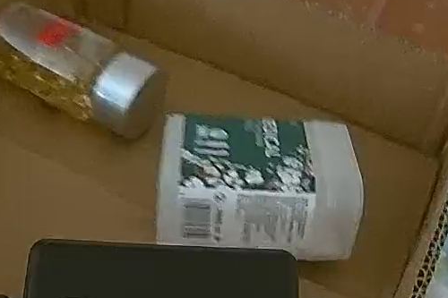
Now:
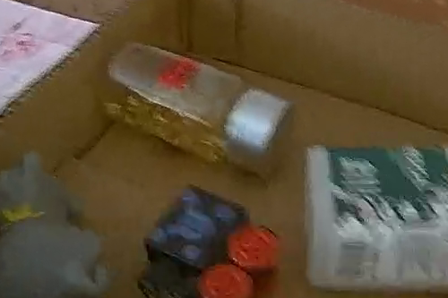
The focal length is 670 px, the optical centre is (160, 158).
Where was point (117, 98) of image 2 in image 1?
[0, 55]
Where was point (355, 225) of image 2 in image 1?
[200, 187]
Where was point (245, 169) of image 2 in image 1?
[110, 130]
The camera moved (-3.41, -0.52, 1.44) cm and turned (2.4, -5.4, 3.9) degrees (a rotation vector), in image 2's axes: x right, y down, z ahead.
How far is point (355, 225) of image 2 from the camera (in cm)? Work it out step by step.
Match in image 1: (200, 187)
Lens distortion: too large to triangulate
Depth ≈ 24.8 cm
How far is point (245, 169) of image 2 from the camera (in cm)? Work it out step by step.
Match in image 1: (110, 130)
Lens distortion: small
With the camera's turn undone = (110, 130) rotated by (-2.4, 5.4, -3.9) degrees = (172, 159)
Shift in x = 172 − 245 = -73 px
Pixels from centre = 172 − 160 = 12 px
Depth = (focal length × move right − pixels from centre × move ahead) ÷ shift = (670 × (-3.41) − 12 × 1.44) ÷ (-73) = (-2284.7 − 17.28) ÷ (-73) = -2301.98 ÷ (-73) = 31.5 cm
